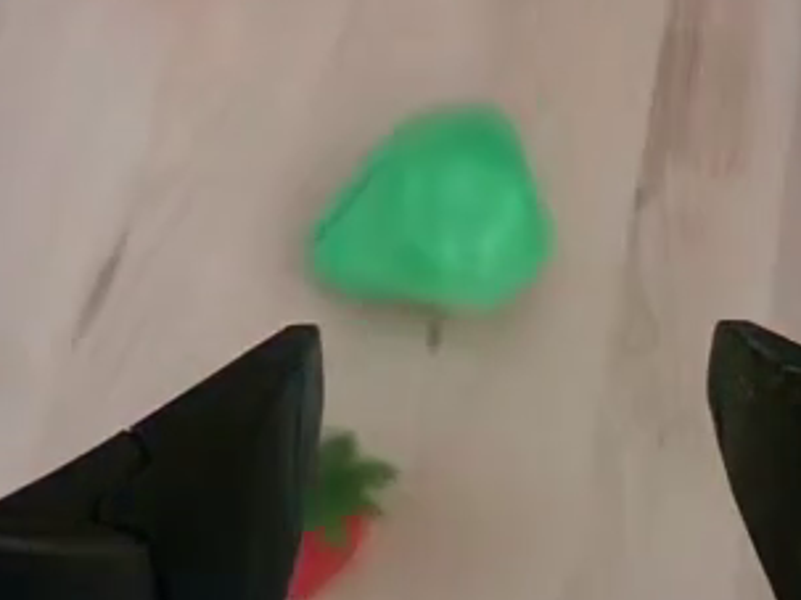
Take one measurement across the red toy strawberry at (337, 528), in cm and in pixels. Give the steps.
Real span ≈ 3.5 cm
Endpoints: (319, 592), (360, 453)
Span in the image = √((360 − 319)² + (592 − 453)²) = 145 px
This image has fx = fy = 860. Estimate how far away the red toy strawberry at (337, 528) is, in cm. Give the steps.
Depth = focal length × real span / span in the image = 860 × 3.5 / 145 = 20.8 cm
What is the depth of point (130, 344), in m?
0.221
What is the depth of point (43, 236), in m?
0.224
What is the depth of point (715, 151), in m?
0.263
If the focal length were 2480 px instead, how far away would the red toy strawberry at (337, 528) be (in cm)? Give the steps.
Depth = focal length × real span / span in the image = 2480 × 3.5 / 145 = 59.9 cm
